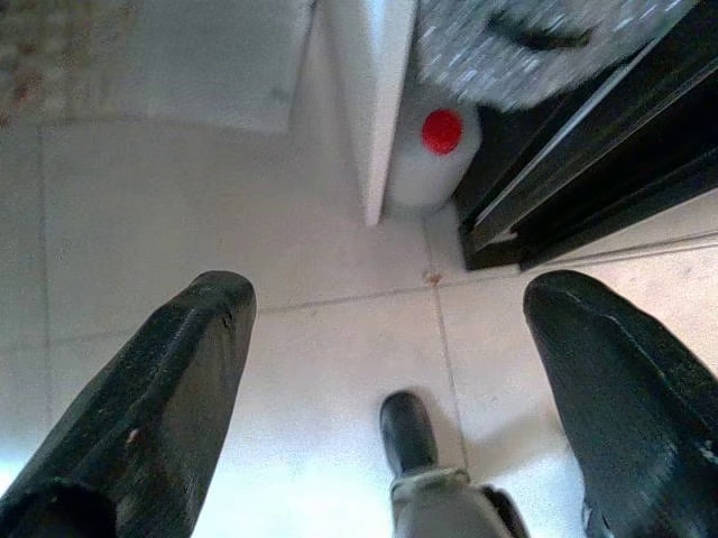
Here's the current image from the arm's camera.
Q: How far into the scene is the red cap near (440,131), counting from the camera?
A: Roughly 47.1 centimetres.
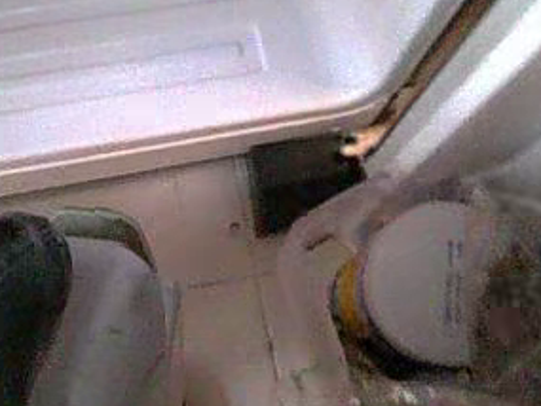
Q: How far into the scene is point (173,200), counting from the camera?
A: Roughly 58.3 centimetres.
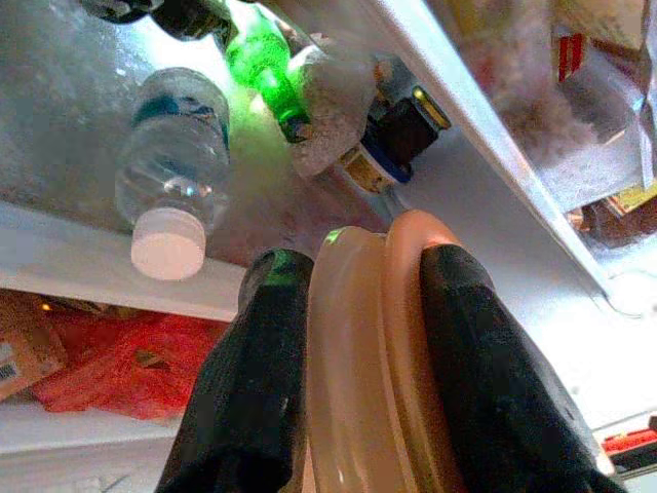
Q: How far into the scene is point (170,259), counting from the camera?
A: Roughly 17.5 centimetres.
